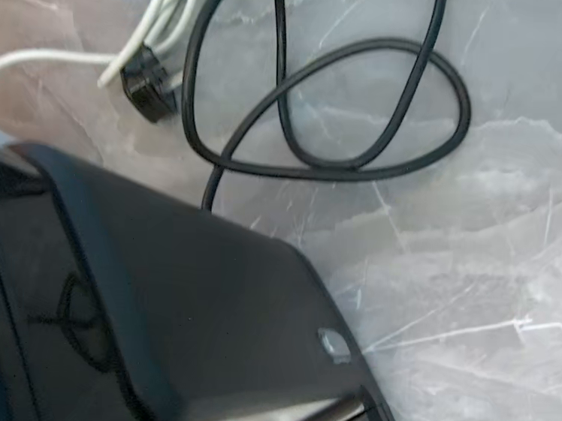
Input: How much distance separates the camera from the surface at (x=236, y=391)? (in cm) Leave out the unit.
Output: 17.0
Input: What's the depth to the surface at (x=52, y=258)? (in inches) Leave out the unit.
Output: 5.4
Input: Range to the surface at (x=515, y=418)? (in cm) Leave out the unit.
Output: 25.4
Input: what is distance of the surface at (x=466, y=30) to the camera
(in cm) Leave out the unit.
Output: 31.6
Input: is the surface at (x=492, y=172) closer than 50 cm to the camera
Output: Yes
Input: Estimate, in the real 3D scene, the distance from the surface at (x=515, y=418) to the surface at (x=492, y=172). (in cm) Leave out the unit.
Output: 12.7
